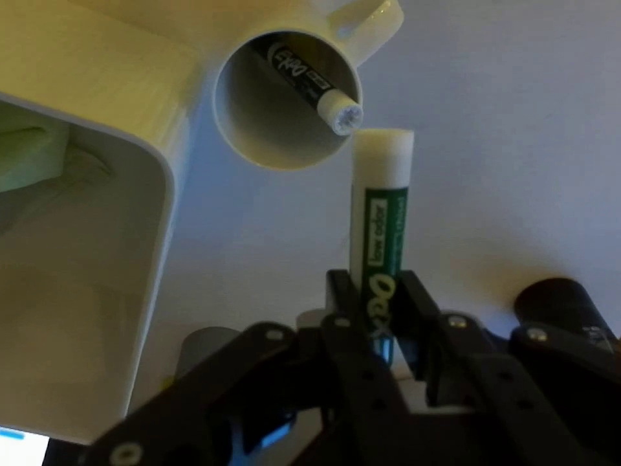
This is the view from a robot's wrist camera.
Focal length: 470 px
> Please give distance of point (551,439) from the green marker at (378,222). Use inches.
about 3.3 inches
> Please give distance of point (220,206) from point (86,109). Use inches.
about 8.6 inches
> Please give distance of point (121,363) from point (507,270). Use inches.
about 14.9 inches
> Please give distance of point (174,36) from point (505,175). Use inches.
about 11.3 inches
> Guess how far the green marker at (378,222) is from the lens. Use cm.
about 15.2 centimeters
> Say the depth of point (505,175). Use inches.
about 16.1 inches
